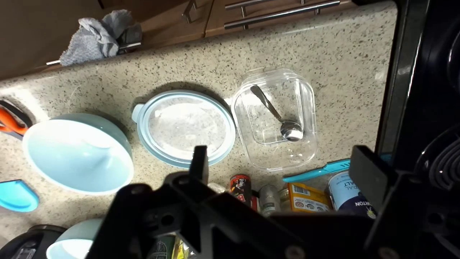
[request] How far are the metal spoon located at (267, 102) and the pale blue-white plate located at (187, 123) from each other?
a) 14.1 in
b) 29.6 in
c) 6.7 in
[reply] c
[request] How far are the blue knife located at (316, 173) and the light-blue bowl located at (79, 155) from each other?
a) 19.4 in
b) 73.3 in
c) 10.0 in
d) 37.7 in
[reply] a
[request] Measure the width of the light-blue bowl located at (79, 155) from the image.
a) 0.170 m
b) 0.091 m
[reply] a
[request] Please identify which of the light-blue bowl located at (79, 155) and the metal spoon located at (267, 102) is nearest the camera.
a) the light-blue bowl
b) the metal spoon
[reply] b
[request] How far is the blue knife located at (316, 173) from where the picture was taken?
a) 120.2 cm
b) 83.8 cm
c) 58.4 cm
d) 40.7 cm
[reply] c
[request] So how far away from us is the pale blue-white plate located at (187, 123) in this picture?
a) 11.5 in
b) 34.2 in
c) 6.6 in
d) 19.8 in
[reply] d
